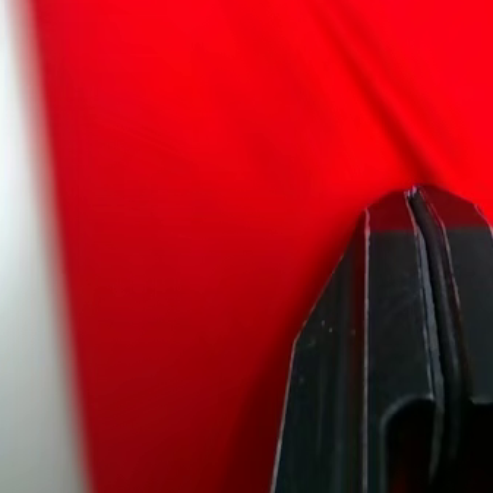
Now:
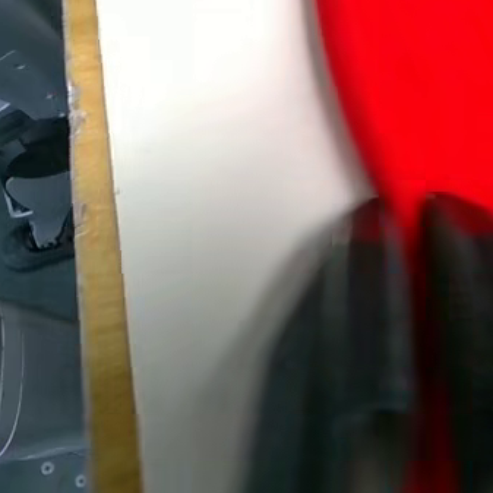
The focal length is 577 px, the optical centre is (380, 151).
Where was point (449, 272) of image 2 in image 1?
on the gripper
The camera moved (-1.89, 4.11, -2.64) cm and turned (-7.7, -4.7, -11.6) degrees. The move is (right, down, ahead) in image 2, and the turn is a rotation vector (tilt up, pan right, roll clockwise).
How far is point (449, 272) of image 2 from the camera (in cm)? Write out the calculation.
Same point in image 1: it moves with the camera, so can't triangulate
Depth ≈ 7.3 cm
